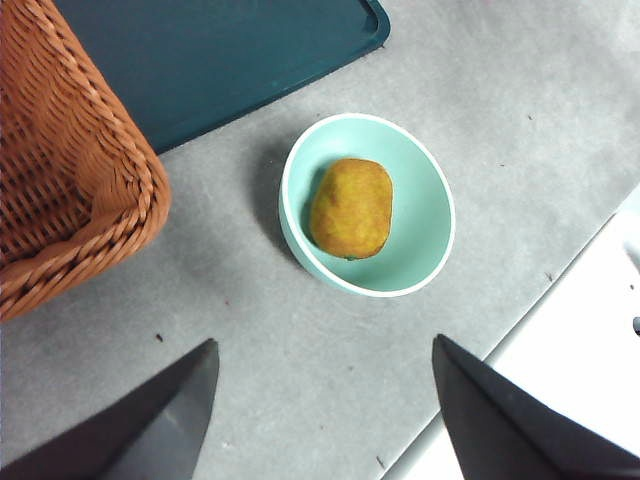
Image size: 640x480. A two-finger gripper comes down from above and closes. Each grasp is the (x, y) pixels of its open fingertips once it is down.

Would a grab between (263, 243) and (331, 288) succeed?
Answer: No

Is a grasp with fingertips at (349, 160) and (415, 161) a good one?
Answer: No

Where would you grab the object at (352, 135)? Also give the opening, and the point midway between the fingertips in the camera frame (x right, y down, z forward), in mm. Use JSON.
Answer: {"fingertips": [[377, 244], [418, 298]], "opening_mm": 46, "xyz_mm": [48, 21, 310]}

